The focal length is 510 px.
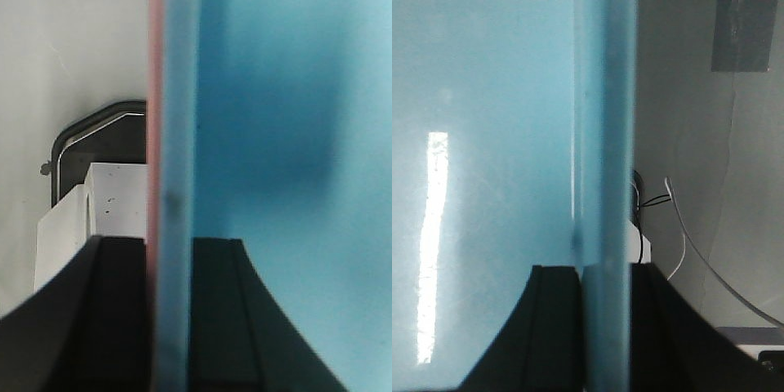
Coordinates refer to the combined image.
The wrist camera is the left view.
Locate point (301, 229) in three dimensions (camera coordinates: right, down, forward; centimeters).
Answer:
(3.5, 1.1, 17.3)

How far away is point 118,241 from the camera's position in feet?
0.388

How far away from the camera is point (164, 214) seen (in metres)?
0.094

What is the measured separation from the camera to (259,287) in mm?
103

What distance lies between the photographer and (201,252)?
0.114 meters

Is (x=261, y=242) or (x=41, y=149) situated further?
(x=41, y=149)

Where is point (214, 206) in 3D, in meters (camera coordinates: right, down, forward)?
(0.006, 0.003, 0.165)

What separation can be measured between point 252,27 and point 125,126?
949 millimetres

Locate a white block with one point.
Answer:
(91, 219)

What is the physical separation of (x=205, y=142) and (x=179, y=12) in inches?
2.91

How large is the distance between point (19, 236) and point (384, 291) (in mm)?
1085

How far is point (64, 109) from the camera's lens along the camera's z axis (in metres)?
0.999

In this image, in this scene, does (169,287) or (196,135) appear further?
(196,135)

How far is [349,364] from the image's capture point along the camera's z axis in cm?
18.9

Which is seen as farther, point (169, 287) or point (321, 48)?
point (321, 48)

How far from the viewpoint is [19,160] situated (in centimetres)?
98.2

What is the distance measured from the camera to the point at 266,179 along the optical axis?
0.543 ft
